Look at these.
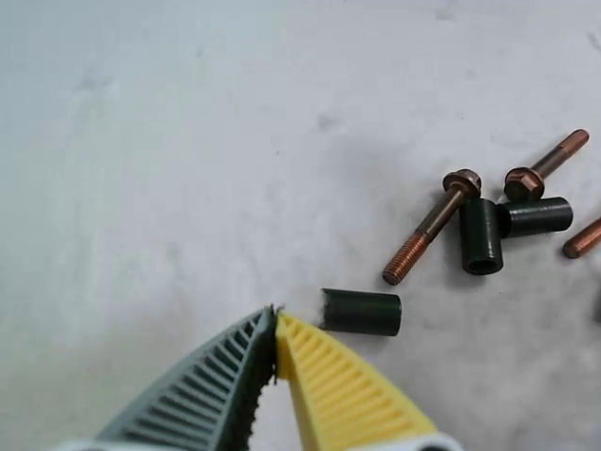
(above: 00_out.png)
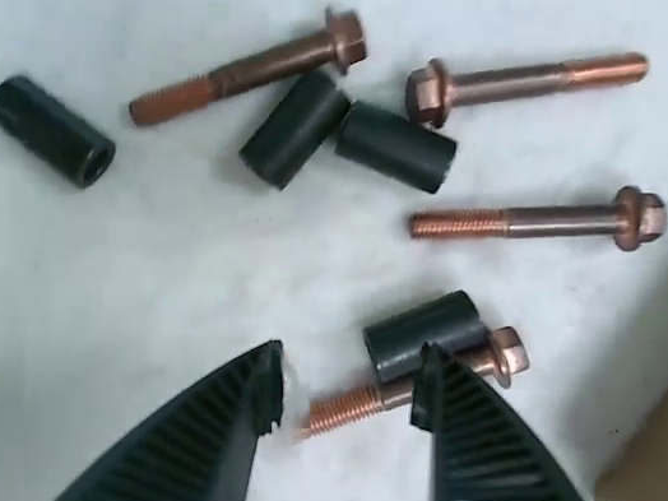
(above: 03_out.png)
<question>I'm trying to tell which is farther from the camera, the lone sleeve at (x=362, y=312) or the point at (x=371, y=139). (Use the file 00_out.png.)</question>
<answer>the point at (x=371, y=139)</answer>
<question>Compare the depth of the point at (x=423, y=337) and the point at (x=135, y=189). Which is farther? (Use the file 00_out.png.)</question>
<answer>the point at (x=135, y=189)</answer>
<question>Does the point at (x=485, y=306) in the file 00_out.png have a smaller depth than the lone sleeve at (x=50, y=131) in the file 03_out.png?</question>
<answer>no</answer>
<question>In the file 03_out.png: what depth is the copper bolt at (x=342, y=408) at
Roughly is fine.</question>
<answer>176 millimetres</answer>
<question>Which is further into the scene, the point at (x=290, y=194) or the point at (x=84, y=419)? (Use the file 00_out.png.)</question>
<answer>the point at (x=290, y=194)</answer>
